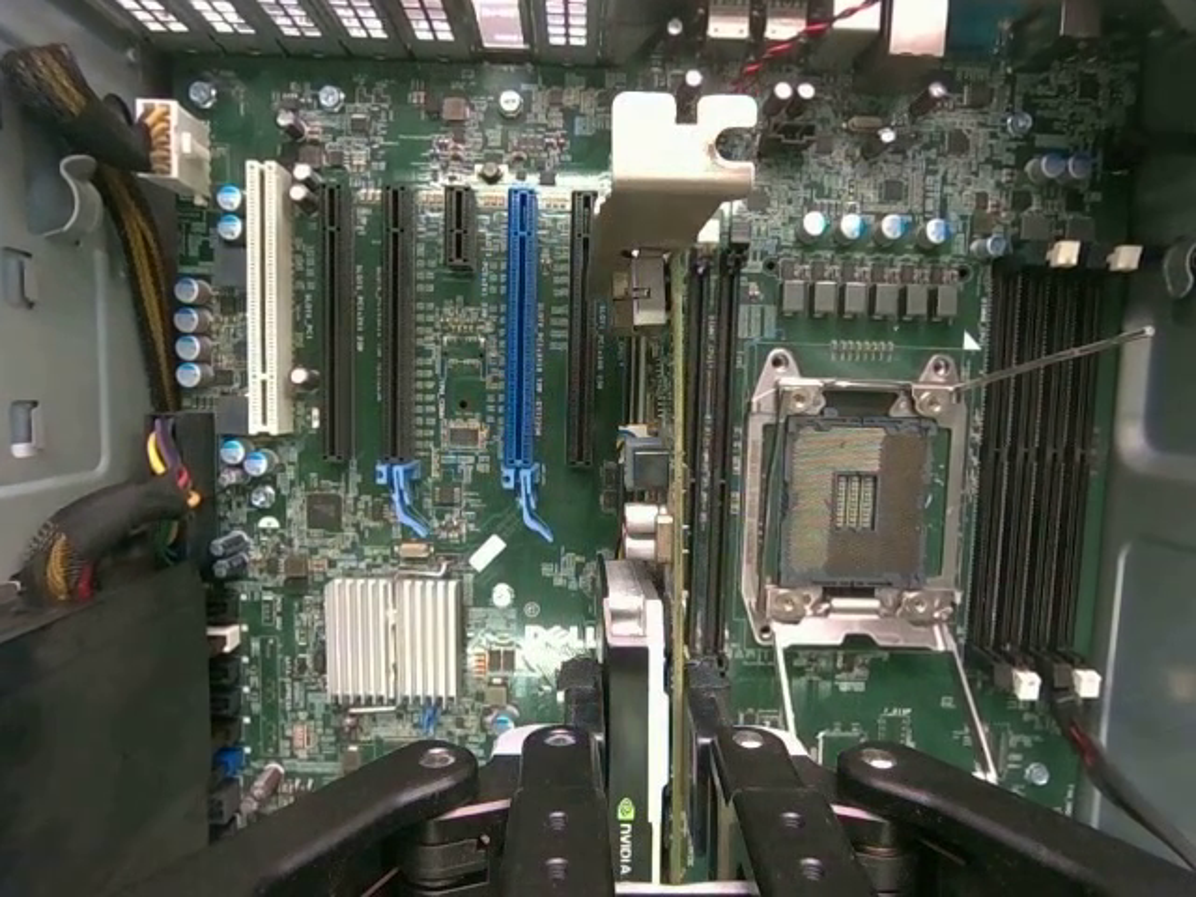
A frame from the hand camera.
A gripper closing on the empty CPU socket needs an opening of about 78 millimeters.
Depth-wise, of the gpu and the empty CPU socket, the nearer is the gpu.
